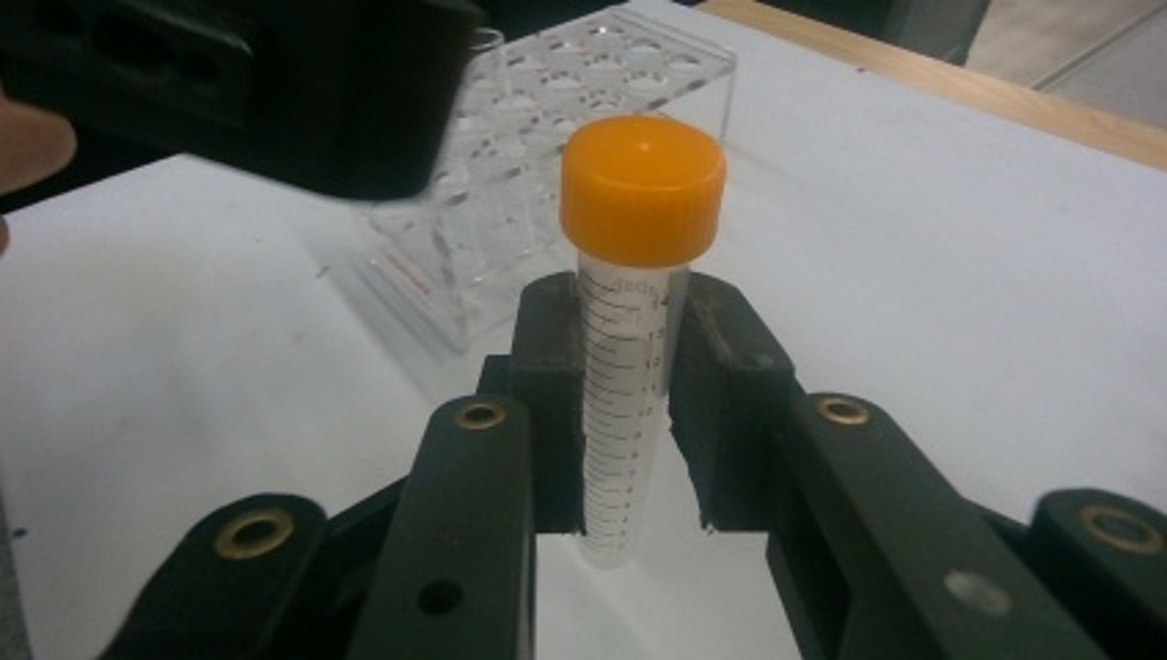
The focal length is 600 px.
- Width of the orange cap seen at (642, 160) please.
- 18 millimeters.
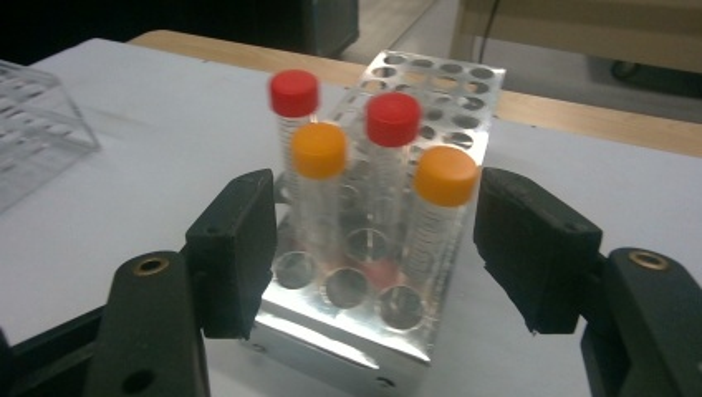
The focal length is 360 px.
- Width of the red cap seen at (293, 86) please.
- 19 millimeters.
